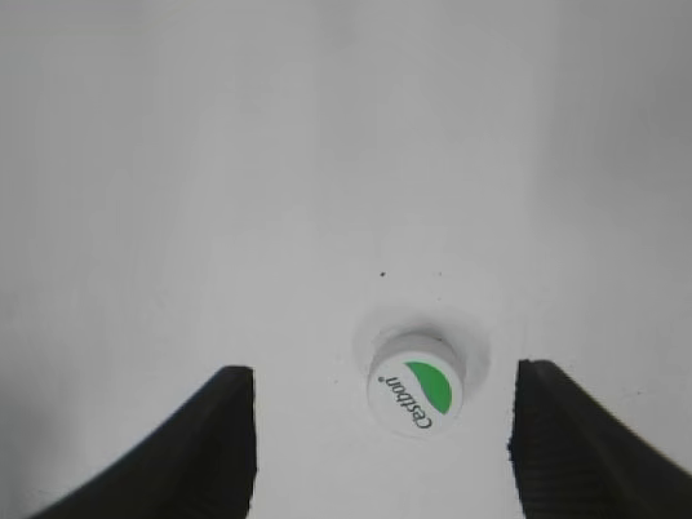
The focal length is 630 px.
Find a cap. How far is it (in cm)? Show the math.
Location: (413, 391)
Opposite edges: (417, 331), (417, 437)
Apparent size = 437 - 331 = 106 px
Physical size ~ 3.4 cm
Distance from the camera = focal length * physical size / apparent size = 630 * 3.4 / 106 = 20.2 cm
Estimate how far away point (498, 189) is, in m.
0.191
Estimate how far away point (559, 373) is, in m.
0.111
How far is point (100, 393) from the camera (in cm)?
22.4
